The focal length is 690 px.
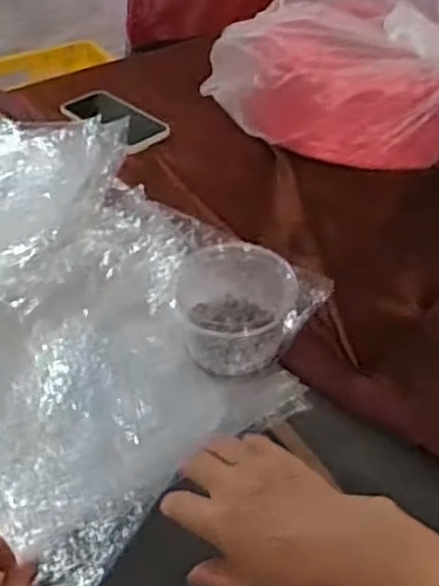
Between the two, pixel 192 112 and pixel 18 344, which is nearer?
pixel 18 344

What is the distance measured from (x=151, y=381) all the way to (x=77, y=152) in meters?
0.32

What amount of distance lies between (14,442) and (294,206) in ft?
1.46

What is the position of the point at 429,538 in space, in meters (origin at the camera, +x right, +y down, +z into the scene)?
(0.110, 0.131, 0.374)

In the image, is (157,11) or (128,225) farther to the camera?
(157,11)

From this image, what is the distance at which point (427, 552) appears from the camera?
366 millimetres

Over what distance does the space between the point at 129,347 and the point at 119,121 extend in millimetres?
312

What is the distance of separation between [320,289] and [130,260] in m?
0.20

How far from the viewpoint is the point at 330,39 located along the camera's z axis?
2.904ft

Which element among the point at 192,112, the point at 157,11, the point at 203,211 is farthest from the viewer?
the point at 157,11

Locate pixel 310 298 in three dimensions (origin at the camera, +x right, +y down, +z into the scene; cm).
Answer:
(9.3, 0.7, 72.5)

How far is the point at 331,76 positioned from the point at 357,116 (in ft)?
0.20

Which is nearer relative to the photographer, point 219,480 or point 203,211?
point 219,480

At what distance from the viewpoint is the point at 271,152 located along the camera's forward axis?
3.120 feet

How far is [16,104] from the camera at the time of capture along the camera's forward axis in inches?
40.86

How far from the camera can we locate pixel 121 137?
2.756 feet

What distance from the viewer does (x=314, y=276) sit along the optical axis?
735mm

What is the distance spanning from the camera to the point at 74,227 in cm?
74.7

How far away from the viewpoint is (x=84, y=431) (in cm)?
59.3

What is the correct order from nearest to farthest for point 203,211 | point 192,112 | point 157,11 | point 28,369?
point 28,369 → point 203,211 → point 192,112 → point 157,11

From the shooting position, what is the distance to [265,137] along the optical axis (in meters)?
0.97

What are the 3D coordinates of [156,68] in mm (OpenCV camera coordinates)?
(-105, -365, 1134)

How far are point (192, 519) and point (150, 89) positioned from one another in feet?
2.67
